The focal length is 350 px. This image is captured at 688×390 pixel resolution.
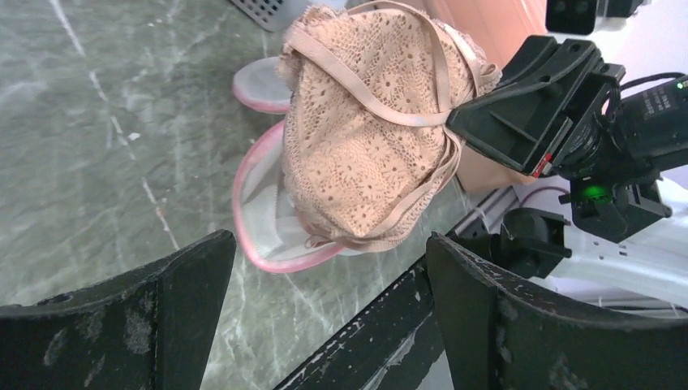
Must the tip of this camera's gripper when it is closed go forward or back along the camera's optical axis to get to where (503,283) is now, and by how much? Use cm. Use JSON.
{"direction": "back", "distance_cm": 6.0}

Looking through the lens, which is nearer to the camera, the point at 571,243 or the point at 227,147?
the point at 227,147

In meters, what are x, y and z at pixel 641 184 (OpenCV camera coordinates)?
(0.290, -0.012, 0.336)

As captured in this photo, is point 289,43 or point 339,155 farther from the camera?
point 339,155

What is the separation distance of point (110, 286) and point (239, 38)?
0.381 metres

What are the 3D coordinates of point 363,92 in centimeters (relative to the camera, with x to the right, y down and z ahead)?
(1.1, -5.6, 18.6)

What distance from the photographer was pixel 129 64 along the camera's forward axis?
0.313 meters

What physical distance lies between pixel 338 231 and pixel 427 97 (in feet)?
0.330

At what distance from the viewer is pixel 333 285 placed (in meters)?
0.387

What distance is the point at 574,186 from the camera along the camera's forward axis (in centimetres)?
34.2

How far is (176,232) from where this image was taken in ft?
0.981

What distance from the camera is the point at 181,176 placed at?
31.5 cm

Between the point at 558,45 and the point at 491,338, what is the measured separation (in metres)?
0.267

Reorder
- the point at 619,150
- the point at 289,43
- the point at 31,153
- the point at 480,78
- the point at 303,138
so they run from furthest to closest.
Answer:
the point at 619,150 > the point at 31,153 > the point at 480,78 > the point at 303,138 > the point at 289,43

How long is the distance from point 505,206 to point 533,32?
349 mm

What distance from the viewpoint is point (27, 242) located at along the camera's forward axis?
0.237 metres

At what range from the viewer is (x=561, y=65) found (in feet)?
0.809

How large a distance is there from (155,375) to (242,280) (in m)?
0.242

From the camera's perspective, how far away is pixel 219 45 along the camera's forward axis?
1.250 ft

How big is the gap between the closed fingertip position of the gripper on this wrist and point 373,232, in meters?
0.077

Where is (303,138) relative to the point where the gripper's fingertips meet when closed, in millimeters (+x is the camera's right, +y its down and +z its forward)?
(-15, -48, 36)

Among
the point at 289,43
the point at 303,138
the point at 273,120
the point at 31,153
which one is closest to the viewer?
the point at 289,43

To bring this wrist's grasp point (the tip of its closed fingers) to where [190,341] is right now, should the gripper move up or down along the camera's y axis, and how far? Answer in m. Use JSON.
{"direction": "down", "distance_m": 0.027}

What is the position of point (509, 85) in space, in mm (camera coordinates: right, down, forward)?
(119, -80, 250)

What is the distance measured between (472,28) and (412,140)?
0.376 metres

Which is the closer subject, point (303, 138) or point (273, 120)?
point (303, 138)

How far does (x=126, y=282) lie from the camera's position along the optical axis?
89 mm
